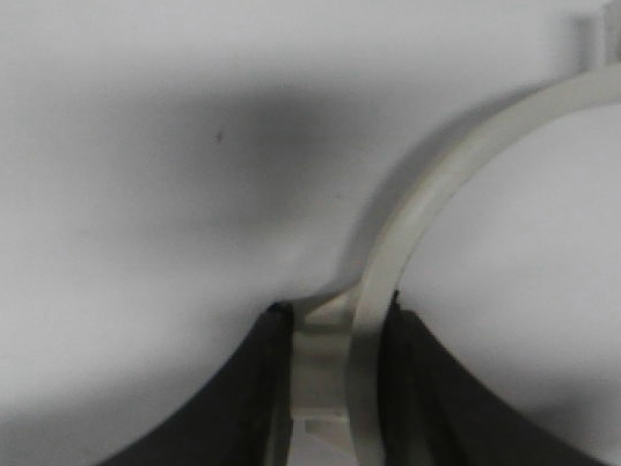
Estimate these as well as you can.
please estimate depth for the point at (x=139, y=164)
It's about 11.5 centimeters away.
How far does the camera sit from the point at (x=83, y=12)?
Approximately 11.1 centimeters.
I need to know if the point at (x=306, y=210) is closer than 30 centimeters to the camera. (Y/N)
Y.
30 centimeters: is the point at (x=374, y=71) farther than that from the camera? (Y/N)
N.
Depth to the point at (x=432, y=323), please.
About 12.7 centimeters from the camera.
